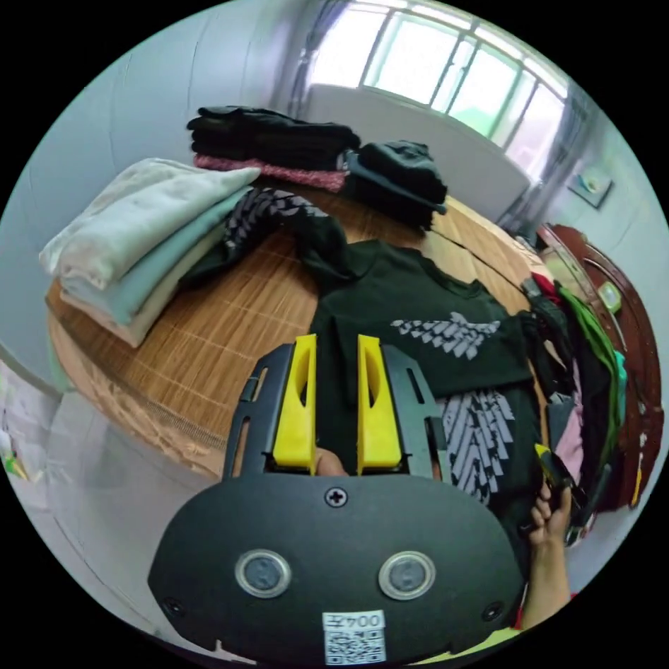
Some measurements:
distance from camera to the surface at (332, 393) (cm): 25.9
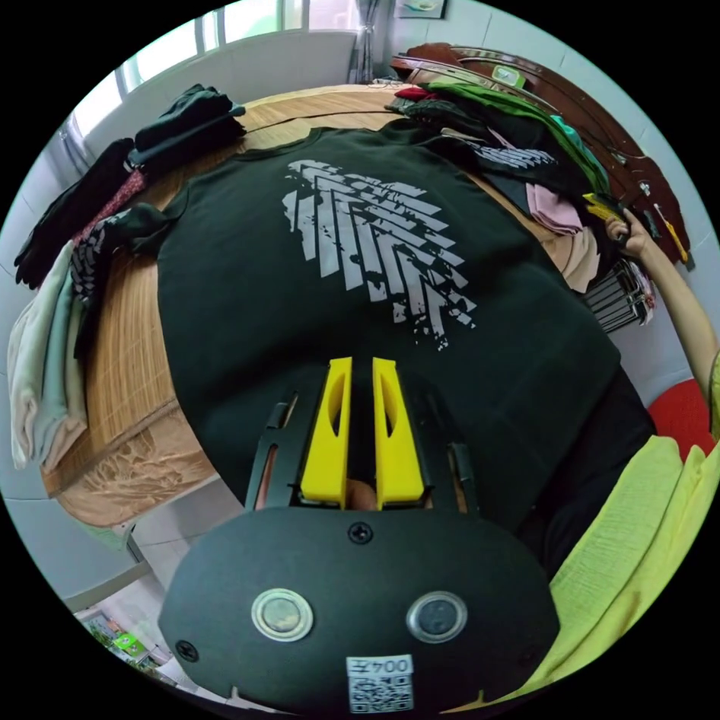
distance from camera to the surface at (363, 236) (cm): 26.3
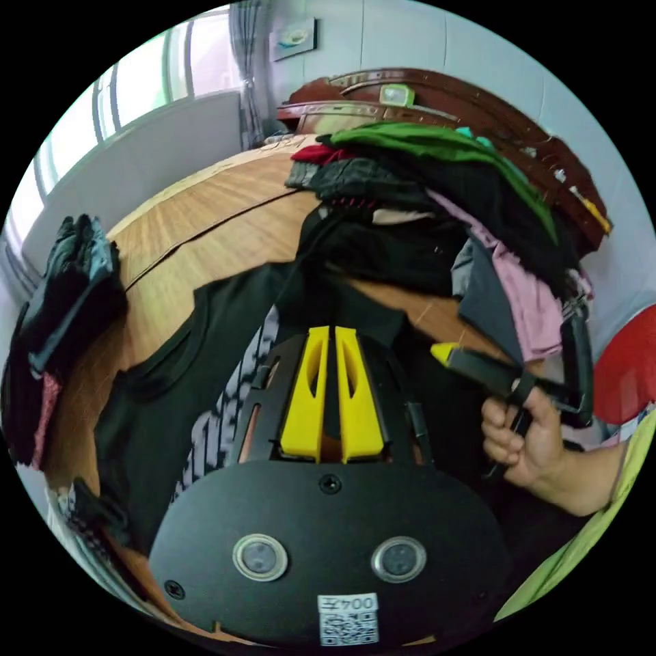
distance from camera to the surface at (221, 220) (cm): 43.2
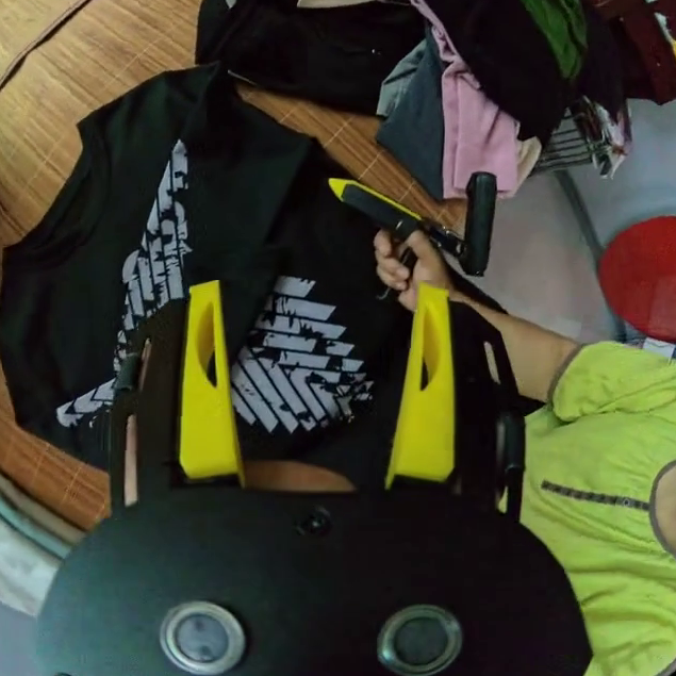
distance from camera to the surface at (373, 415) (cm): 54.1
